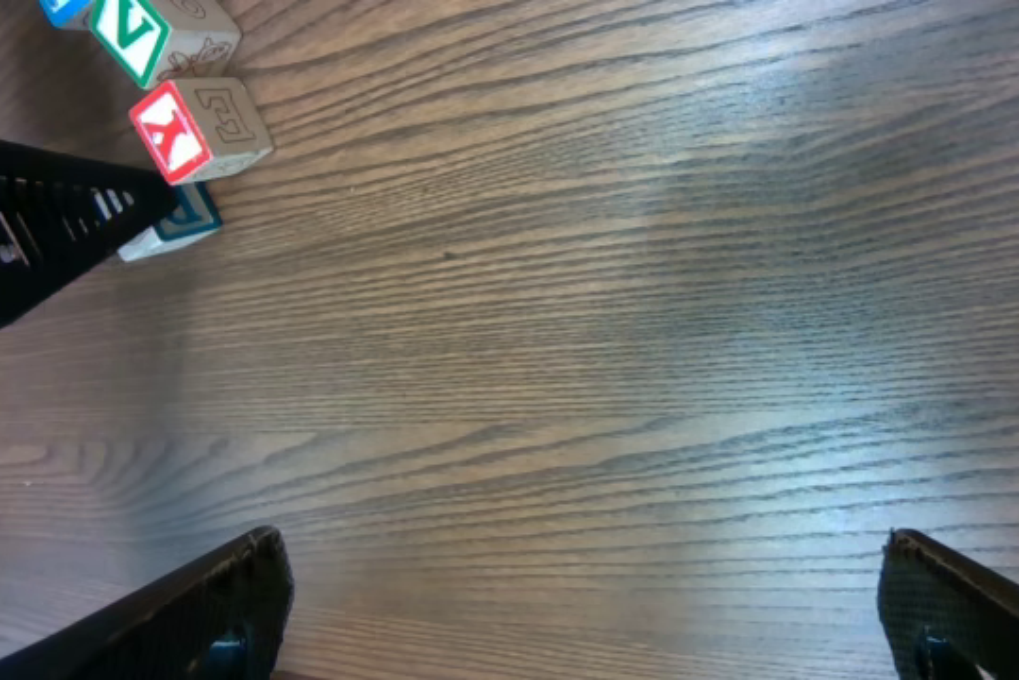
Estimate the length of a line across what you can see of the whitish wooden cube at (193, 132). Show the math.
True size ≈ 4.2 cm
Opposite edges: (152, 154), (252, 101)
Apparent size = √((252 − 152)² + (154 − 101)²) = 113 px
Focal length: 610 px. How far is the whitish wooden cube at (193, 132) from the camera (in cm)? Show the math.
Distance = focal length × true size ÷ apparent size = 610 × 4.2 ÷ 113 = 22.7 cm
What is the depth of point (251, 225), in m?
0.27
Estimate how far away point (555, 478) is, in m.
0.26
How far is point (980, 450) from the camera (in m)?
0.20
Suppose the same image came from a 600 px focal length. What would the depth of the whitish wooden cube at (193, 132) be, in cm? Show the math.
Distance = focal length × true size ÷ apparent size = 600 × 4.2 ÷ 113 = 22.3 cm
